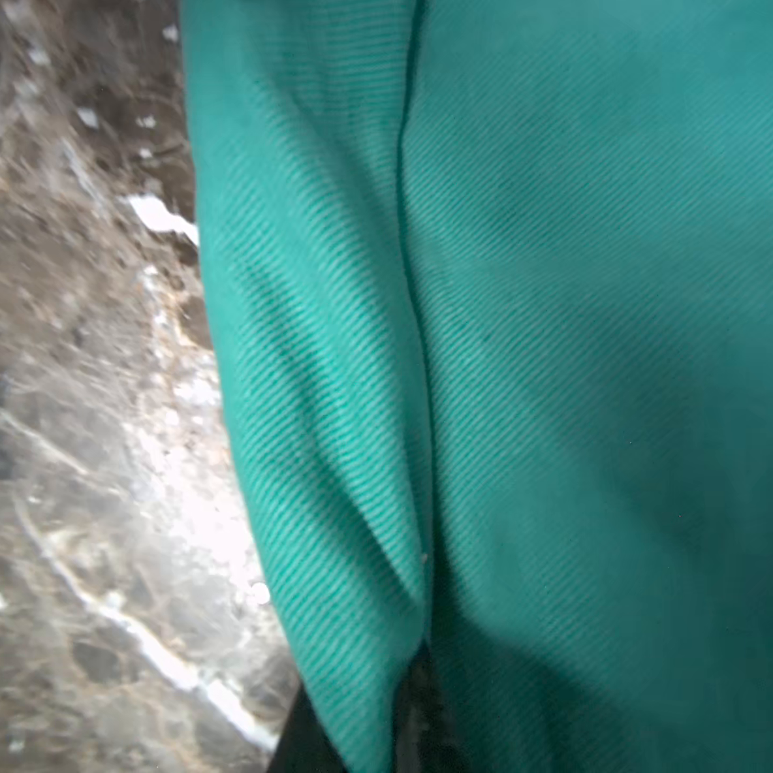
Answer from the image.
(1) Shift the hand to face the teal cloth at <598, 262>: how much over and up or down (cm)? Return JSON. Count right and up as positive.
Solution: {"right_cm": 5.0, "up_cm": 6.8}
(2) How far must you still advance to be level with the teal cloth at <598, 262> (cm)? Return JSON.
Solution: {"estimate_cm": 3.4}
